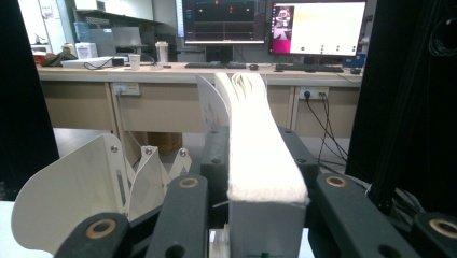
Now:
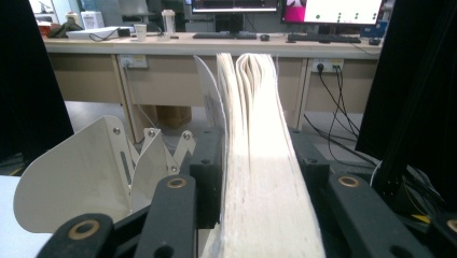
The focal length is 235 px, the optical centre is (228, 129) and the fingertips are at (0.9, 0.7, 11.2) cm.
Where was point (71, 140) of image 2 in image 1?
[67, 158]
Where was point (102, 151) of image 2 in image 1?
[98, 169]
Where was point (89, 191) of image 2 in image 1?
[83, 212]
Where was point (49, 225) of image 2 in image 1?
[45, 241]
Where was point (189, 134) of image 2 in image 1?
[185, 152]
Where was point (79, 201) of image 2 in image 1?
[73, 221]
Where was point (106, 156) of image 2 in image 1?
[101, 175]
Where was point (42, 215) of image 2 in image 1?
[38, 232]
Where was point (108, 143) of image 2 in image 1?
[105, 161]
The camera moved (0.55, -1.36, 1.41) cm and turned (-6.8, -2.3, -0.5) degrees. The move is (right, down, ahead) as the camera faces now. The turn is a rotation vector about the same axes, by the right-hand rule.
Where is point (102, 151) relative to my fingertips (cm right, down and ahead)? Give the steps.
Match in image 1: (98, 169)
Lens distortion: small, but the point shifts too little to triangulate reliably
Estimated depth ≈ 30.4 cm
Right of the camera = (x - centre x) * depth / focal length = (102 - 228) * 30.4 / 235 = -16.3 cm
Down from the camera = (y - centre y) * depth / focal length = (151 - 129) * 30.4 / 235 = 2.8 cm
From the fingertips = (right, down, depth) - fingertips = (-16.3, 2.8, 30.4) - (0.9, 0.7, 11.2) = (-17.2, 2.1, 19.2) cm
Between the fingers? no
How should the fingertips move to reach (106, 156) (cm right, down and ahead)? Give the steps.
Match in image 1: (101, 175)
Lens distortion: small
Corrected for the turn = (101, 175) rotated by (6.8, 2.3, 0.5) degrees = (115, 145)
Parallax in y = 145 - 156 = -11 px
Pixels from centre = 145 - 129 = 16 px
Depth = (focal length * move down - pixels from centre * move ahead) / parallax = (235 * (-1.36) - 16 * 1.41) / (-11) = (-319.6 - 22.56) / (-11) = -342.16 / (-11) = 31.1 cm
Right of the camera = (x - centre x) * depth / focal length = (106 - 228) * 31.1 / 235 = -16.1 cm
Down from the camera = (y - centre y) * depth / focal length = (156 - 129) * 31.1 / 235 = 3.6 cm
From the fingertips = (right, down, depth) - fingertips = (-16.1, 3.6, 31.1) - (0.9, 0.7, 11.2) = (-17.0, 2.9, 19.9) cm
Between the fingers? no
